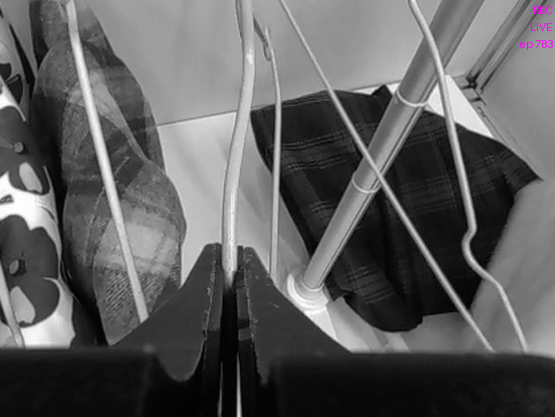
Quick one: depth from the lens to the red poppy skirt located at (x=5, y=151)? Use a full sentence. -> The distance between the lens and the red poppy skirt located at (x=5, y=151) is 0.304 metres.
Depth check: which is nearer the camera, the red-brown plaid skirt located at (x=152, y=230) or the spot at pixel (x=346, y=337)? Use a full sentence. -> Between the red-brown plaid skirt located at (x=152, y=230) and the spot at pixel (x=346, y=337), the one that comes first in depth is the red-brown plaid skirt located at (x=152, y=230).
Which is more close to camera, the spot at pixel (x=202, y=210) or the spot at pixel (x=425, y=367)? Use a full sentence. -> Measured from the camera, the closer of the spot at pixel (x=202, y=210) and the spot at pixel (x=425, y=367) is the spot at pixel (x=425, y=367).
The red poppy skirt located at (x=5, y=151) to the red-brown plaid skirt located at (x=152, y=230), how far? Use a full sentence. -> The actual distance between the red poppy skirt located at (x=5, y=151) and the red-brown plaid skirt located at (x=152, y=230) is close to 0.101 metres.
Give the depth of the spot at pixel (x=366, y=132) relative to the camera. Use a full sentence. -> From the lens, the spot at pixel (x=366, y=132) is about 0.628 metres away.
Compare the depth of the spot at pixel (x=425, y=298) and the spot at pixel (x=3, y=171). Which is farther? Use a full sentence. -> Between the spot at pixel (x=3, y=171) and the spot at pixel (x=425, y=298), the one that lies farther from the camera is the spot at pixel (x=425, y=298).
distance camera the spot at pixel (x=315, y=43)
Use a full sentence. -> As far as I can tell, the spot at pixel (x=315, y=43) is 0.705 metres from the camera.
